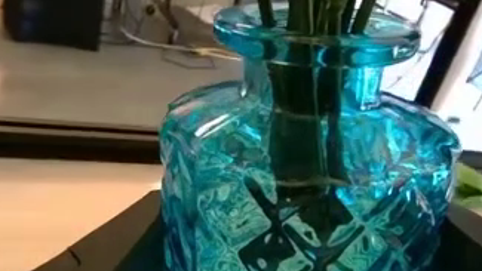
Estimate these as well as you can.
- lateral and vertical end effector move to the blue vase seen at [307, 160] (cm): right: 0.1, up: 2.5
